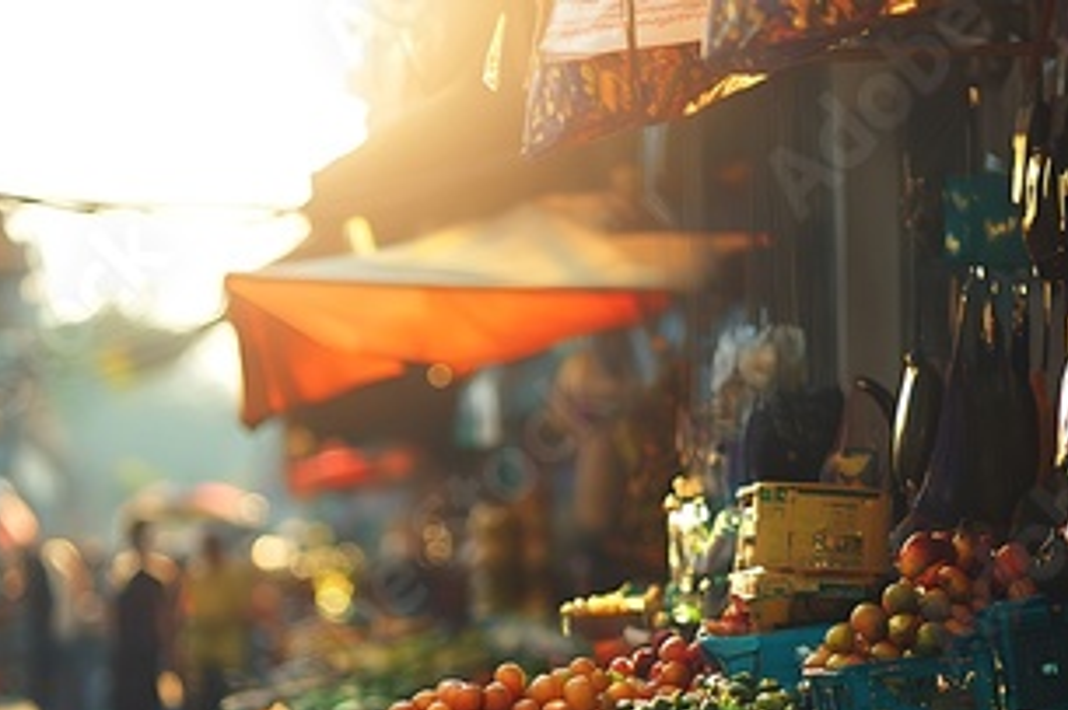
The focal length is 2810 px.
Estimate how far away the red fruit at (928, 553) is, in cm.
879.7
